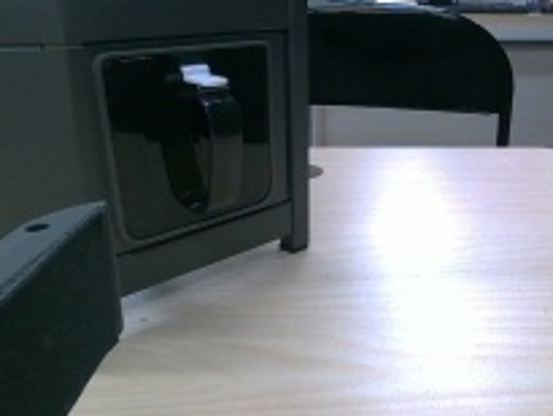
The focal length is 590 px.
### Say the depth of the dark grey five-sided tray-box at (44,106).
About 18.3 centimeters

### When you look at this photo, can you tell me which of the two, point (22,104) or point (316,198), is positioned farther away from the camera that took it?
Point (316,198)

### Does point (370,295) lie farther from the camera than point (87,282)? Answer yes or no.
Yes

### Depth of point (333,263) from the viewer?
About 25.2 centimeters

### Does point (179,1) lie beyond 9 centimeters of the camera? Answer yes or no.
Yes

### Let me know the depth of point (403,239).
About 27.7 centimeters

